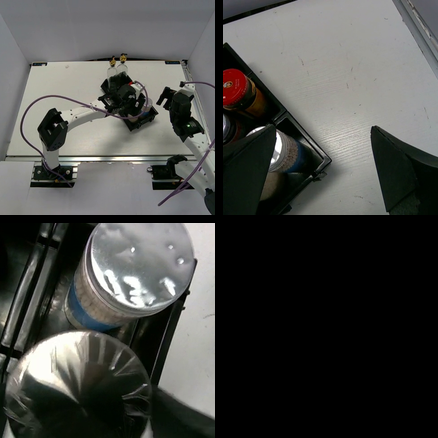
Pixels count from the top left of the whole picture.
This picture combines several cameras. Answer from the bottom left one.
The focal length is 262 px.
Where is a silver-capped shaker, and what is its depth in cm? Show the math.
Position in the image: (78, 398)
Opposite edges: (10, 427), (147, 376)
Size in the image = sqrt((147 - 10)^2 + (427 - 376)^2) = 146 px
True size: about 6.7 cm
Depth = focal length * true size / size in the image = 262 * 6.7 / 146 = 12.0 cm
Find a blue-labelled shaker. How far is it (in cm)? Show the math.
Position in the image: (135, 259)
Opposite edges: (82, 252), (184, 292)
Size in the image = sqrt((184 - 82)^2 + (292 - 252)^2) = 110 px
True size: about 5.7 cm
Depth = focal length * true size / size in the image = 262 * 5.7 / 110 = 13.6 cm
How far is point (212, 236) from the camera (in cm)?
30.1
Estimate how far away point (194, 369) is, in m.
0.301
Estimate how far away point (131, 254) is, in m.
0.132
